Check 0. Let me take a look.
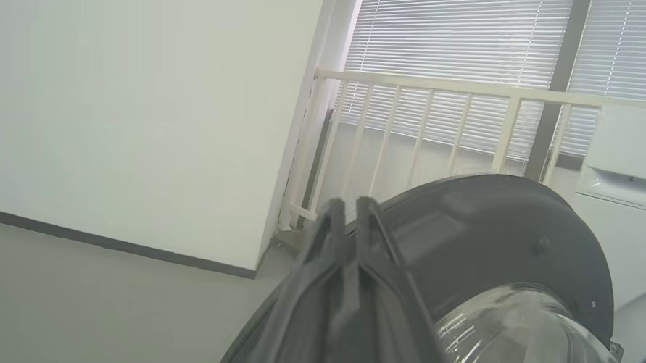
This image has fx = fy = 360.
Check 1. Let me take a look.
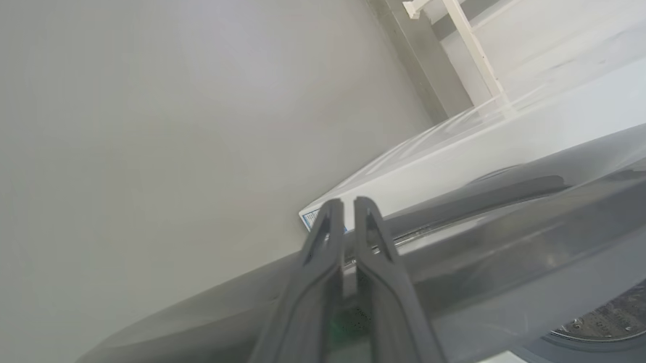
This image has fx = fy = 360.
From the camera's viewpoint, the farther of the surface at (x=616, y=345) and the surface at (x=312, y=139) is the surface at (x=312, y=139).
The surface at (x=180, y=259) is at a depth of 0.6 metres.
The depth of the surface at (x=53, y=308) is 0.5 metres.
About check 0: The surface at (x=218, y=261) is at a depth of 1.6 metres.
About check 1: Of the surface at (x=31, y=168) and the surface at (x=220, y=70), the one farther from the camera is the surface at (x=220, y=70).
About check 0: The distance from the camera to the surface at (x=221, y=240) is 1.6 metres.
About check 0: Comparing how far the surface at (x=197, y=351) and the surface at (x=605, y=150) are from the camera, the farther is the surface at (x=197, y=351).
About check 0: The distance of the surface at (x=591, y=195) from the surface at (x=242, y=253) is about 1.4 metres.
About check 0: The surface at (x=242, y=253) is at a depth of 1.6 metres.
